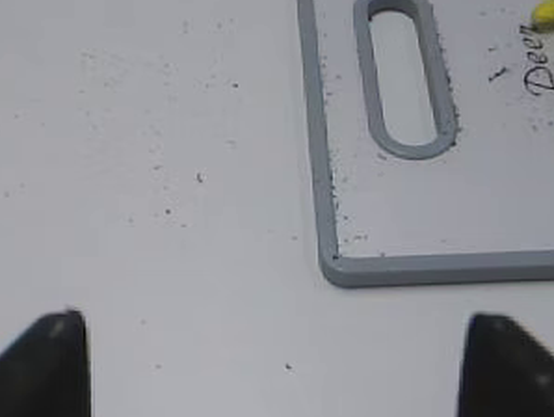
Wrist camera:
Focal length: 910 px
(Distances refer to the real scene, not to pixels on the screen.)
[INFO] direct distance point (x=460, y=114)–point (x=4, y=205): 20.8 centimetres
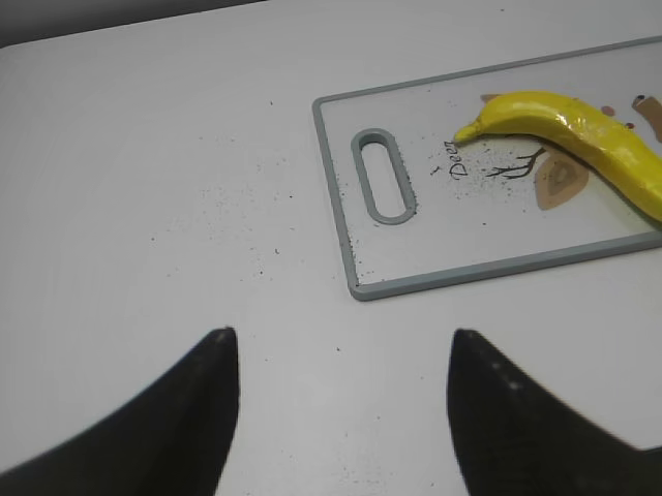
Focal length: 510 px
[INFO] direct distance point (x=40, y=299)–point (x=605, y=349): 40.7 centimetres
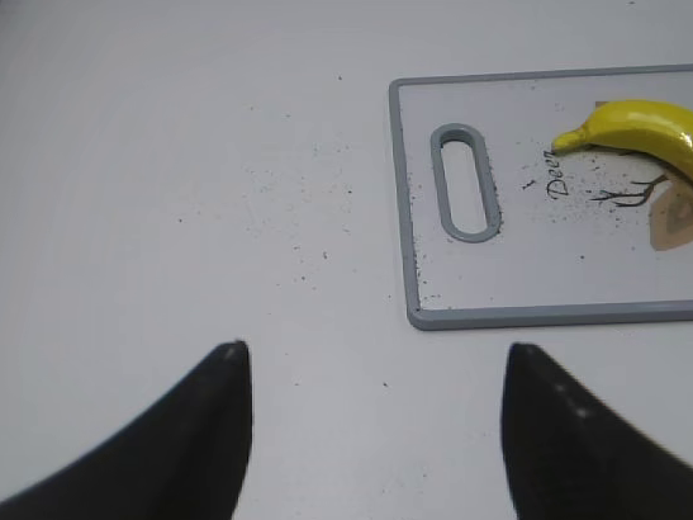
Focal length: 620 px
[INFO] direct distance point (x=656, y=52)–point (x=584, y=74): 7.5 centimetres
